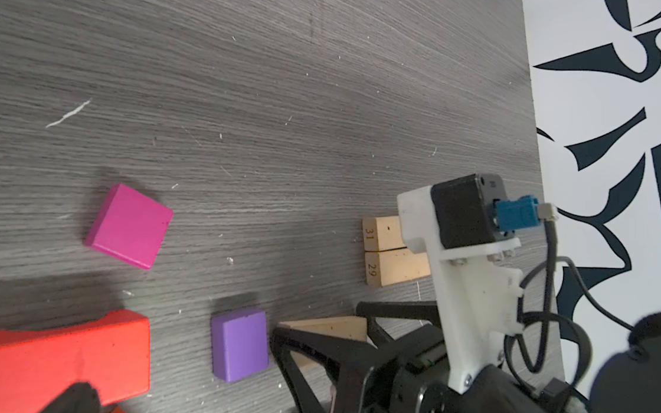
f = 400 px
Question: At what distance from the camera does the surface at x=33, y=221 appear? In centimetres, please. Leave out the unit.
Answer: 16.1

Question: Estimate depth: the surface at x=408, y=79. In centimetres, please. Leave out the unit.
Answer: 40.4

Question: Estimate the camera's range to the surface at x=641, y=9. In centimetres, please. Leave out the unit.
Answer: 64.7

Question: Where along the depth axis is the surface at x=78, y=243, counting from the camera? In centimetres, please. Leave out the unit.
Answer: 17.4

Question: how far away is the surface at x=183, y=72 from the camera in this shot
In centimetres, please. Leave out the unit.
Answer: 22.0

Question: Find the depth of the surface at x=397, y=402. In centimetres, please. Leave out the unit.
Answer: 19.0

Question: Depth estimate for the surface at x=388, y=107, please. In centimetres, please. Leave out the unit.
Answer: 37.3

